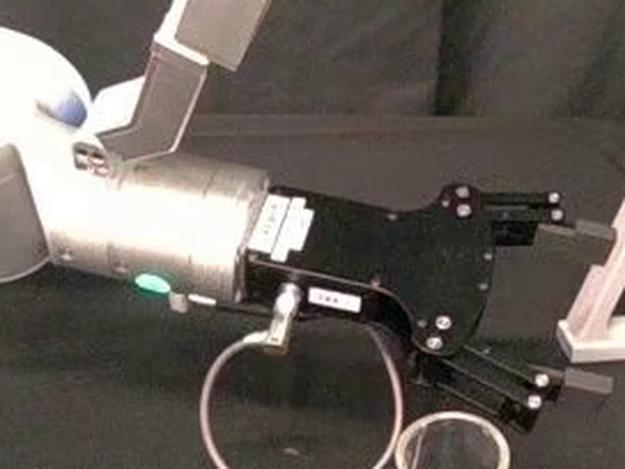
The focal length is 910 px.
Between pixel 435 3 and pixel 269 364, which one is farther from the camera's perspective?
pixel 435 3

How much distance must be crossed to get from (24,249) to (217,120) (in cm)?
41.5

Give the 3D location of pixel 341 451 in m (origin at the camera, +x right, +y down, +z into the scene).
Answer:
(0.014, 0.103, 0.432)

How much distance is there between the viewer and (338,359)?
0.49 m

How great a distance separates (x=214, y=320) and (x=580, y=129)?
0.42m

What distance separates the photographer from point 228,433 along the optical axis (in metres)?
0.44

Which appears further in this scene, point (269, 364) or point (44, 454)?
point (269, 364)

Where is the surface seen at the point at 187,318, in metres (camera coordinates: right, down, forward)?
(-0.070, 0.048, 0.523)

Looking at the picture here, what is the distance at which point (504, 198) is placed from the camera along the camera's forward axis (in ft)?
1.27

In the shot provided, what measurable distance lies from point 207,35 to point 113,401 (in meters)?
0.24

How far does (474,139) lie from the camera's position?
2.512ft

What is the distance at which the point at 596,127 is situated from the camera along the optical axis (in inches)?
31.48

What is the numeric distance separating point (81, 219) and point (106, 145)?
1.48 inches

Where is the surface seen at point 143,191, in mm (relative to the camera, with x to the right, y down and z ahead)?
(-65, -17, 357)

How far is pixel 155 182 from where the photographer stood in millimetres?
359

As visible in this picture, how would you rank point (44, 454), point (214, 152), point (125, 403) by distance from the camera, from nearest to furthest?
1. point (44, 454)
2. point (125, 403)
3. point (214, 152)

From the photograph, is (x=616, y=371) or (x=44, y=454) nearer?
(x=44, y=454)

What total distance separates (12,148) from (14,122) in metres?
0.01

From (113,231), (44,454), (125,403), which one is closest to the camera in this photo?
(113,231)

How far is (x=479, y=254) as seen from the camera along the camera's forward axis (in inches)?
14.28

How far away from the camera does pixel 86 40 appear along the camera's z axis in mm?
778

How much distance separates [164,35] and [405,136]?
1.629 ft

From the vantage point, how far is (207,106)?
809mm
